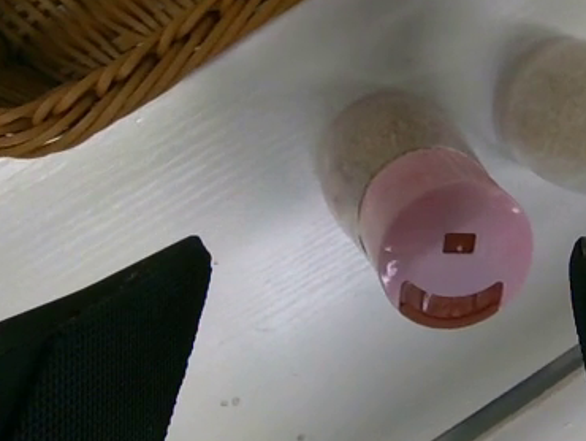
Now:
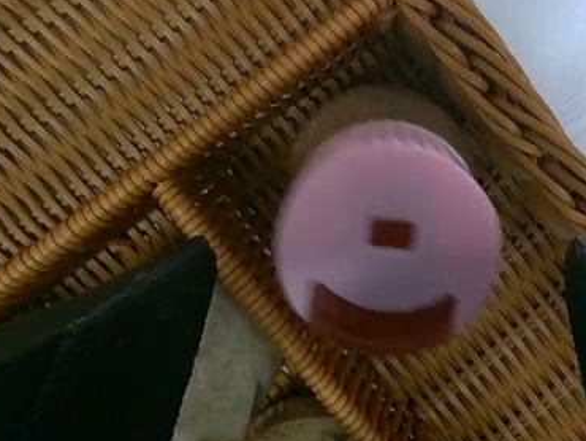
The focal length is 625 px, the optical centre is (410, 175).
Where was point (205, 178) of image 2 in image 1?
out of view
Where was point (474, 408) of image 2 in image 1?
out of view
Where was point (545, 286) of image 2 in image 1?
out of view
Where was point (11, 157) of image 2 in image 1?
out of view
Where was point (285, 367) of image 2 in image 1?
out of view
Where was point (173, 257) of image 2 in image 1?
on the gripper
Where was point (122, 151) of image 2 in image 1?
out of view
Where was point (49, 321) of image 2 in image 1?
on the gripper
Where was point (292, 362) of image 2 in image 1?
out of view
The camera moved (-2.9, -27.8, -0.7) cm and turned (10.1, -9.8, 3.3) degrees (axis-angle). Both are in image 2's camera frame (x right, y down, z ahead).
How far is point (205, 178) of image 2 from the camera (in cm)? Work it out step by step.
In image 1: out of view, so can't triangulate
Estimated depth ≈ 21.2 cm
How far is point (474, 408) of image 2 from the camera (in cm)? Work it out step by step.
In image 1: out of view, so can't triangulate
Estimated depth ≈ 24.6 cm
